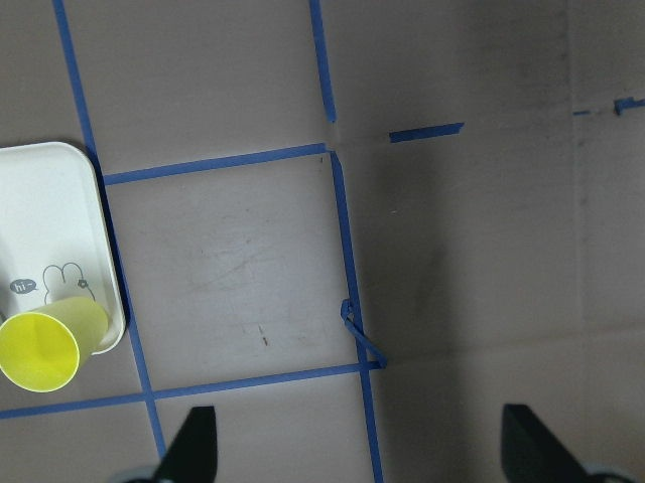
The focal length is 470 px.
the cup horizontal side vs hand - left
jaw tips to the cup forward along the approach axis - 30.6 cm
